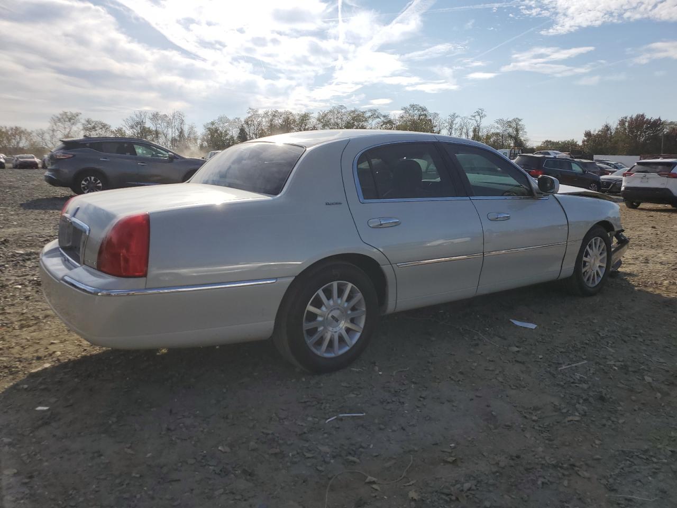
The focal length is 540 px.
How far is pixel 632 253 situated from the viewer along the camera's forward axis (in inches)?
309

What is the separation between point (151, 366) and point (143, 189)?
1266 millimetres

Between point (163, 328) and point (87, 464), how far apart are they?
0.74 metres

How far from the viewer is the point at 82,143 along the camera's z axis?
1283cm

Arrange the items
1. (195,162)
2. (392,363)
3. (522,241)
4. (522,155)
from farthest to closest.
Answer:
(522,155) > (195,162) > (522,241) > (392,363)

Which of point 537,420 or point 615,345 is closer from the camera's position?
point 537,420

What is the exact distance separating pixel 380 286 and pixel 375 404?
0.89m

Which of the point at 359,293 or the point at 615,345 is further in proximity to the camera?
the point at 615,345

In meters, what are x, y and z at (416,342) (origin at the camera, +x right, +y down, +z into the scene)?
(0.61, 0.69, 4.16)

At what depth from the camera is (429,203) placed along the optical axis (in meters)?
3.96

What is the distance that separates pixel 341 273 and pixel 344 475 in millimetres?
1285

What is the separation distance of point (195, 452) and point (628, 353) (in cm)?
322

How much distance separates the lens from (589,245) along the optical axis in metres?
5.37

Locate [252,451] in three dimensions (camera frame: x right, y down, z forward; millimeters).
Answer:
(-436, 997, 2701)

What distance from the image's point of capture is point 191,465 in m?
2.56

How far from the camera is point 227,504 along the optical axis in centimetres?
231

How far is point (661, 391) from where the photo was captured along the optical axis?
3.47m

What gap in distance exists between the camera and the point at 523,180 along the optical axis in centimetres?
479

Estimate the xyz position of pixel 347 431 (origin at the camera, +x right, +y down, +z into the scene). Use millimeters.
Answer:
(50, 964, 2908)

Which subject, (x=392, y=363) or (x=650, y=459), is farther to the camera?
(x=392, y=363)

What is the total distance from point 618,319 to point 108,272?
422cm

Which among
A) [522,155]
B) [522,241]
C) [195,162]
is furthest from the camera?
[522,155]

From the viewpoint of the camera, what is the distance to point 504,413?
315 cm
